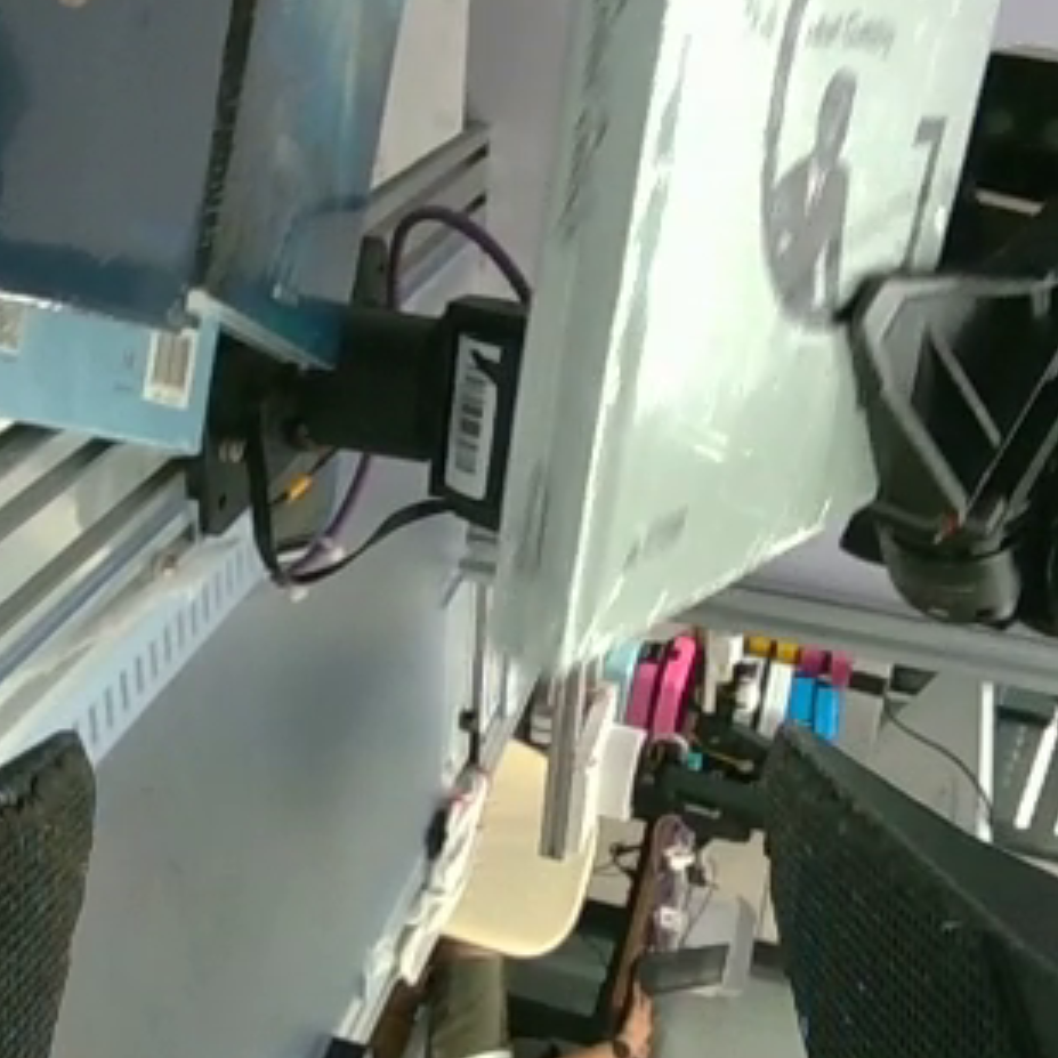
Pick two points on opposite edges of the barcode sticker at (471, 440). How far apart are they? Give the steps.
Actual size ≈ 6.1 cm
Endpoints: (466, 498), (481, 345)
Size in the image = √((481 - 466)² + (498 - 345)²) = 154 px
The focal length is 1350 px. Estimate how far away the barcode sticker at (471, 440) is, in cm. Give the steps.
Depth = focal length · actual size / size in the image = 1350 · 6.1 / 154 = 53.5 cm
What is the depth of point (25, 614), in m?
0.42
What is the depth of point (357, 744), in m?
0.79
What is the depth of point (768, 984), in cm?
426.8
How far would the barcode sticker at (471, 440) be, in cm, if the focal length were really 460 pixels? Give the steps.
Depth = focal length · actual size / size in the image = 460 · 6.1 / 154 = 18.2 cm
